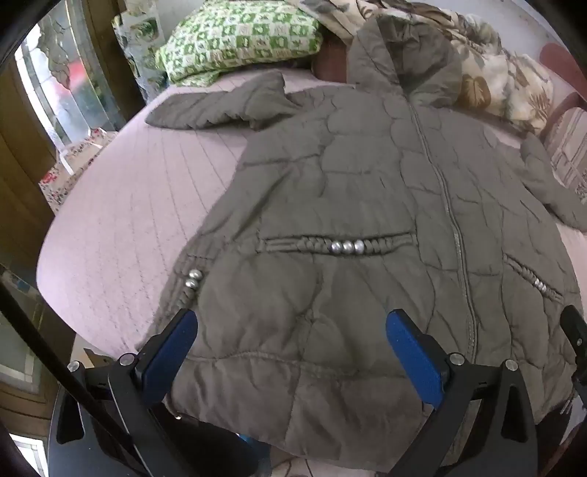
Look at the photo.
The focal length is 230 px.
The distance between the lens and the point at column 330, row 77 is 514 mm.
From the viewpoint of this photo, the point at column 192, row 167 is 306 mm away.
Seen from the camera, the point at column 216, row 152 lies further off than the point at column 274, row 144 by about 66 mm.
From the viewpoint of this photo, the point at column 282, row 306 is 161 mm away.
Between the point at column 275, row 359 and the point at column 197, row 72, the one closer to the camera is the point at column 275, row 359.
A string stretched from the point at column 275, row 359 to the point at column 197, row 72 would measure 785 mm.
